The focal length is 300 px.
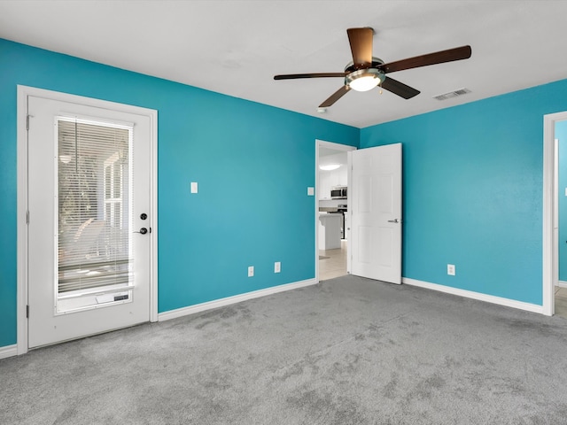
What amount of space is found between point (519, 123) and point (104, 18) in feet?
13.6

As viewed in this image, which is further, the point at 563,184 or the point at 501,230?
the point at 563,184

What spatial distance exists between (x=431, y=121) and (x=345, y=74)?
2.62 m

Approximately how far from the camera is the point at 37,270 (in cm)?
245

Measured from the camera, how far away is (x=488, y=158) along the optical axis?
3.65 metres

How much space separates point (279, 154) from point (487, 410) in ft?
10.6

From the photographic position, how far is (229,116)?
140 inches

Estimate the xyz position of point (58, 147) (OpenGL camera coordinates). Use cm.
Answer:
(-189, 55, -252)

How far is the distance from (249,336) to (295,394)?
0.90 m

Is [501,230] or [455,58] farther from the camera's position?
[501,230]

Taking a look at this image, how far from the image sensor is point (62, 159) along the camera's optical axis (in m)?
2.53

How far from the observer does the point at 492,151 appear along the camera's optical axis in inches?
142

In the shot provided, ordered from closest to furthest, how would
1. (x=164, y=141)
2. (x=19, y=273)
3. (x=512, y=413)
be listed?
(x=512, y=413)
(x=19, y=273)
(x=164, y=141)

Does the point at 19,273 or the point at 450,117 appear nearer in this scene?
the point at 19,273

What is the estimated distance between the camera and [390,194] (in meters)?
4.47

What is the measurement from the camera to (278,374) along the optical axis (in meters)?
2.10

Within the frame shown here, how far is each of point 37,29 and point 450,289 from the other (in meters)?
5.00

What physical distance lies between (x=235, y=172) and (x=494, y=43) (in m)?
2.71

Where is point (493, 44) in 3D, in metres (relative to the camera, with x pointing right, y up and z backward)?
(1.67, 1.34, -2.39)

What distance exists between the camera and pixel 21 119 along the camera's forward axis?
93.4 inches

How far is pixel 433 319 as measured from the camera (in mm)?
3078

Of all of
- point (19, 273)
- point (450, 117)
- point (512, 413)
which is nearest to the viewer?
point (512, 413)

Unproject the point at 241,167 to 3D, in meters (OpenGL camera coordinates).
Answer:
(-0.51, 0.55, -3.66)
